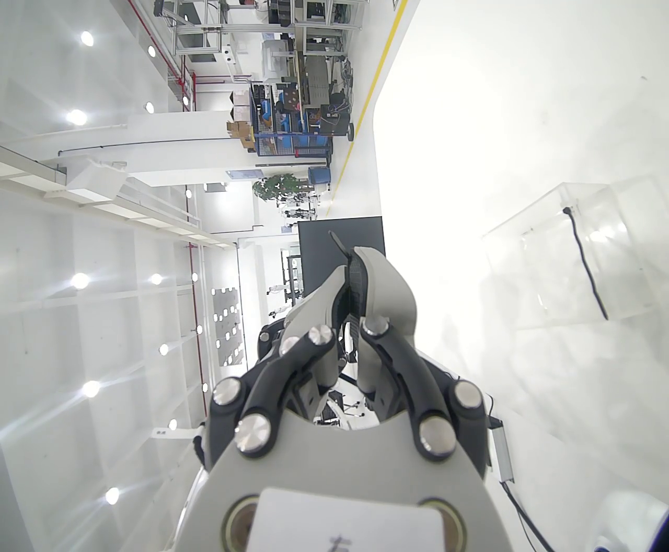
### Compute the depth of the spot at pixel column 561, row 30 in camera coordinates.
The camera is 0.18 metres from the spot at pixel column 561, row 30.

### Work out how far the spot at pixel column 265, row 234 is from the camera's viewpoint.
Maybe 6.53 metres.

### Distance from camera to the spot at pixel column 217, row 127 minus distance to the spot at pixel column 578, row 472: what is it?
About 3.39 metres further away.

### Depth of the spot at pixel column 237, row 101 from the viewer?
Looks like 3.93 metres.

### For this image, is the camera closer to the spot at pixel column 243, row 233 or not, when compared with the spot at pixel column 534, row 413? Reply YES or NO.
NO

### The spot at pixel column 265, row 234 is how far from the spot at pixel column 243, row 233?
Estimated: 0.58 metres.

